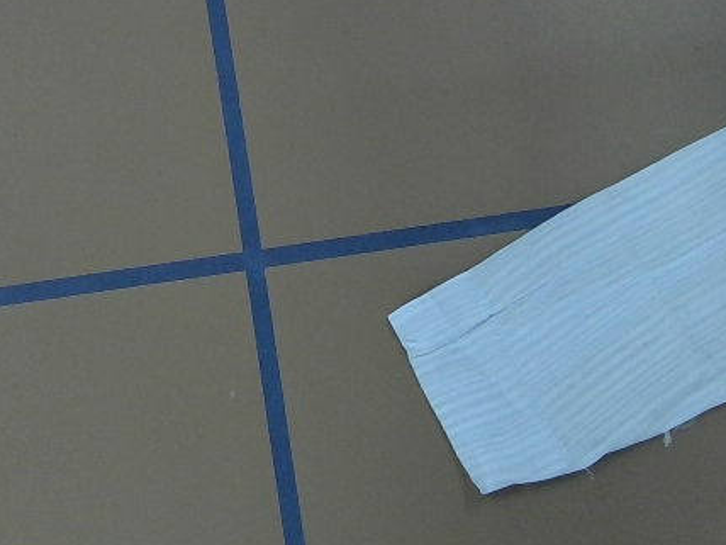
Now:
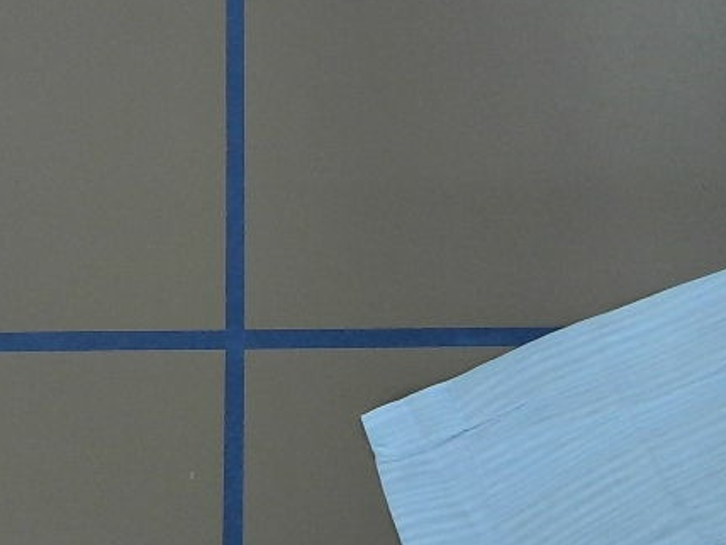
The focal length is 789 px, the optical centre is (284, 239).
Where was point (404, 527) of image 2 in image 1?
[445, 414]
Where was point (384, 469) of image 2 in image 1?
[417, 363]
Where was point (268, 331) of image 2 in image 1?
[286, 248]
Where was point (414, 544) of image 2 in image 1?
[457, 430]
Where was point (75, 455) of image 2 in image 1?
[115, 392]
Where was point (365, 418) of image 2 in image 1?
[392, 317]
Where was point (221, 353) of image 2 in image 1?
[242, 275]
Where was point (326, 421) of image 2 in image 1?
[355, 326]
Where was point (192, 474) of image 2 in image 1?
[232, 394]
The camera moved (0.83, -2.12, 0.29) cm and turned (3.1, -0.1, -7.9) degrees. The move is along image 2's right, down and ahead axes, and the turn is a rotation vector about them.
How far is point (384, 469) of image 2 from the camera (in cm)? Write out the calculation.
Match in image 1: (417, 363)
Lens distortion: small
Corrected for the turn = (417, 363) rotated by (-3.1, 0.1, 7.9) degrees = (398, 425)
Parallax in y = 425 - 469 = -44 px
Pixels from centre = 425 - 239 = 186 px
Depth = (focal length · move down - pixels from centre · move ahead) / parallax = (789 · (-2.12) - 186 · 0.29) / (-44) = (-1672.68 - 53.94) / (-44) = -1726.62 / (-44) = 39.2 cm
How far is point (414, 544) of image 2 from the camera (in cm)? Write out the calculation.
Match in image 1: (457, 430)
Lens distortion: small
Corrected for the turn = (457, 430) rotated by (-3.1, 0.1, 7.9) degrees = (430, 498)
Parallax in y = 498 - 544 = -46 px
Pixels from centre = 498 - 239 = 259 px
Depth = (focal length · move down - pixels from centre · move ahead) / parallax = (789 · (-2.12) - 259 · 0.29) / (-46) = (-1672.68 - 75.11) / (-46) = -1747.79 / (-46) = 38.0 cm
